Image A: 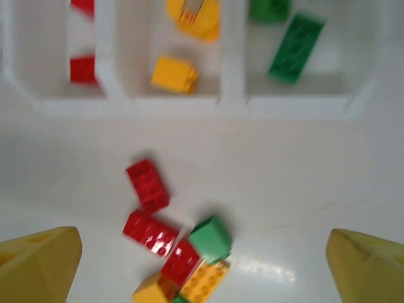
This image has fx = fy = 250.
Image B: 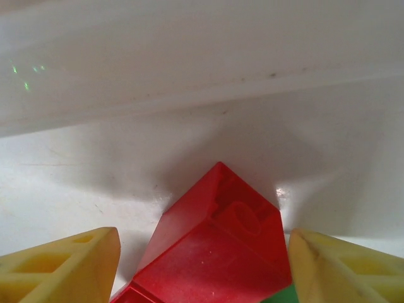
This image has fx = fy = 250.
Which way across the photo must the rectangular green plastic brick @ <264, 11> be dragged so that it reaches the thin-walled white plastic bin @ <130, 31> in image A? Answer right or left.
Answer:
left
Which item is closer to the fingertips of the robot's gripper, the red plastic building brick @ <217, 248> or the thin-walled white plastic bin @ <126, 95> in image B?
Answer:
red plastic building brick
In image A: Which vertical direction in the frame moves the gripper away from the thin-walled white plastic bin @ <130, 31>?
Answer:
down
